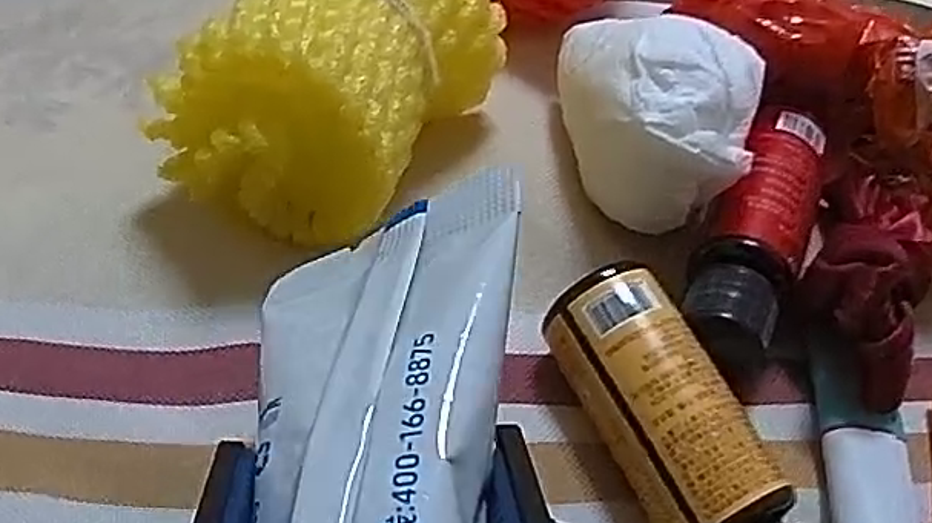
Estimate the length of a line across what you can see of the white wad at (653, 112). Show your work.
Physical span ≈ 4.5 cm
Opposite edges: (634, 231), (669, 15)
Apparent span = √((669 - 634)² + (231 - 15)²) = 219 px
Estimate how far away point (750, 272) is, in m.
0.17
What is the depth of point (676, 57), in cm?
17.5
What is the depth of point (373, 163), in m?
0.17
